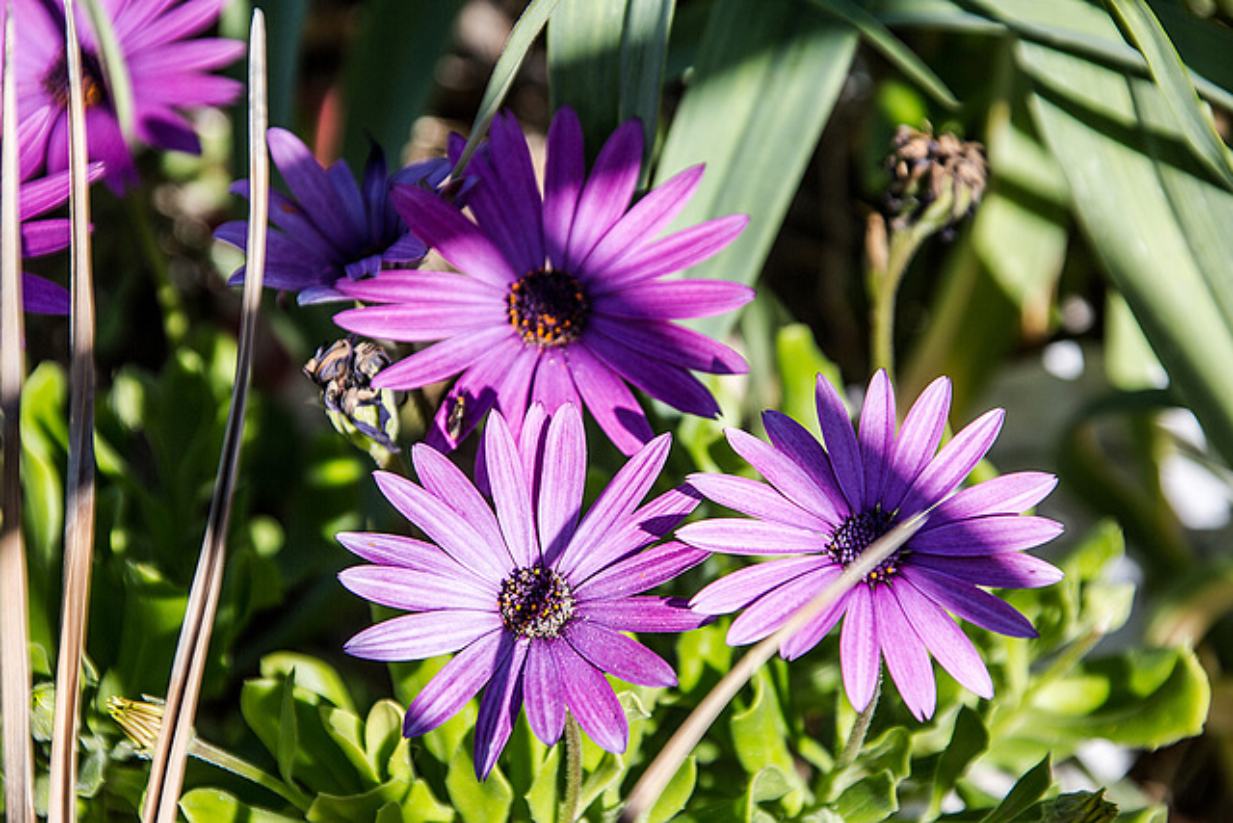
Q: Estimate the actual length of the purple daisy flower @ 555,290.
A: about 6.0 centimetres
Q: Let's figure out how wide the flower stem @ 858,731 is.
A: about 0.2 centimetres
Q: Estimate the flower center disc @ 548,307's real width, not how big it looks in the image.
A: about 1.2 centimetres
